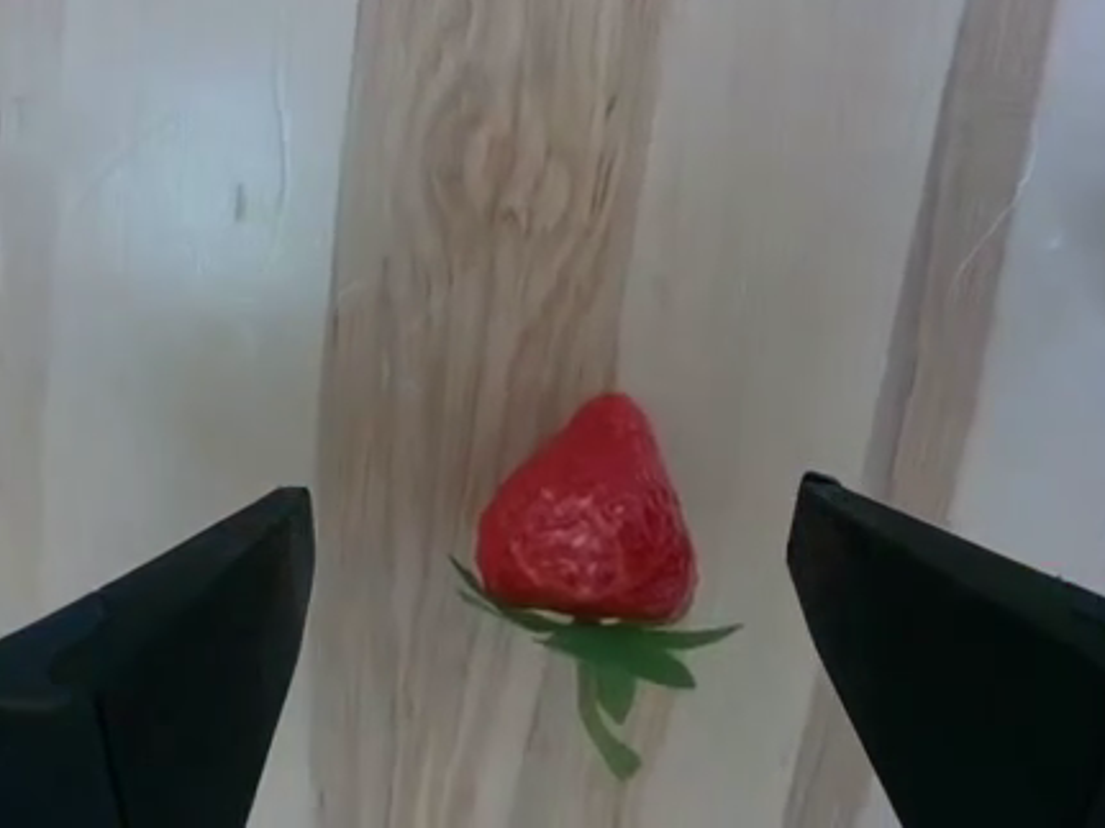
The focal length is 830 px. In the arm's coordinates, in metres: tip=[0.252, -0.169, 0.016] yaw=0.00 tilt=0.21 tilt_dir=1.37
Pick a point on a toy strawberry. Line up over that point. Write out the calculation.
Toy strawberry: pixel (583, 557)
Going straight down, the gripper lands at: (545, 518)
Error right in the picture ≈ 0.004 m
Error up in the picture ≈ -0.005 m
Picture right, in the arm's axes = (cos(yaw), sin(yaw)) = (cos(0.00), sin(0.00)) = (1.000, 0.000)
Picture up, in the arm's axes = (-sin(yaw), cos(yaw)) = (0.000, 1.000)
Move = error right × picture right + error up × picture up = 0.004 × (1.000, 0.000) + (-0.005) × (0.000, 1.000) = (0.004, -0.005) m
New position = tip + move = (0.252, -0.169) + (0.004, -0.005) = (0.256, -0.174) m
Length of the move = √(0.004² + (-0.005)²) = 0.006 m
Already lined up (within 0.02 m)? 0.006 < 0.02, so yes
